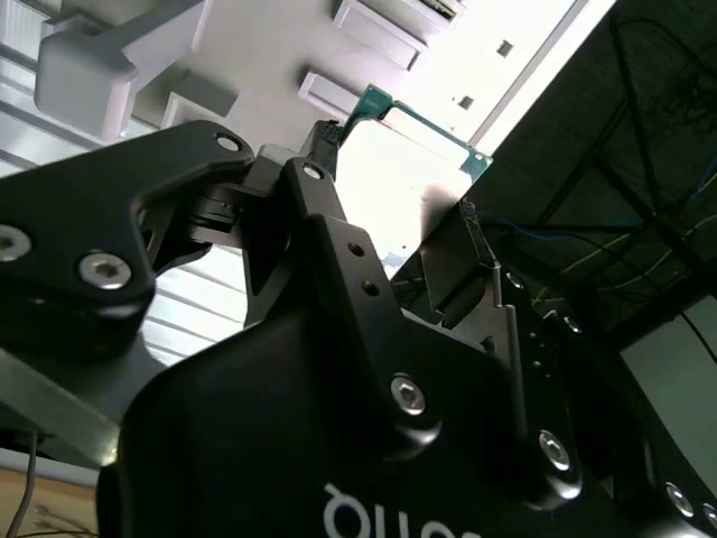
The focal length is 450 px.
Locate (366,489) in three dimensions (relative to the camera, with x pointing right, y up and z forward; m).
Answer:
(0.002, -0.031, 0.061)

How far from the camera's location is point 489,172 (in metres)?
1.209

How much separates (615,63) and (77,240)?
4.160 ft

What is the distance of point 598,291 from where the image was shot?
149.5cm

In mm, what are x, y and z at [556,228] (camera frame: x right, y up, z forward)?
(528, 104, 1168)

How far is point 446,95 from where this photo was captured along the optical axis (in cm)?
30.2

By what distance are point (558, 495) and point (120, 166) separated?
95 mm

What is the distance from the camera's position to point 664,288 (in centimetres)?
149.9

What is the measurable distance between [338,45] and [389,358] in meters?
0.252

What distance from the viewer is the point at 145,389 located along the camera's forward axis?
0.061 m

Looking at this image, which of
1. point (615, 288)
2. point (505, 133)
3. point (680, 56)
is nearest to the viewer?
point (505, 133)

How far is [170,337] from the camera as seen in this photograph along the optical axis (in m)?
0.452

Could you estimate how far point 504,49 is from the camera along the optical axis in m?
0.284

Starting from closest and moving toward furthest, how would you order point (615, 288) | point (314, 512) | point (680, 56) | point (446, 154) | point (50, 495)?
point (314, 512) → point (446, 154) → point (50, 495) → point (680, 56) → point (615, 288)

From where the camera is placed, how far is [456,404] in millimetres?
83

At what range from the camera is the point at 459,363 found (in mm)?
93

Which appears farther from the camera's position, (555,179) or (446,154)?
(555,179)

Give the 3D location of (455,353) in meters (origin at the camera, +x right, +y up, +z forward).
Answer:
(0.021, -0.018, 0.095)

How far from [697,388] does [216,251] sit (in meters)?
1.303

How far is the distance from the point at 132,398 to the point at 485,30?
294 mm

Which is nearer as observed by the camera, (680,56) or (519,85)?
(519,85)

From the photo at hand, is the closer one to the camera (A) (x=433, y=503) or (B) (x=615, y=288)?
(A) (x=433, y=503)
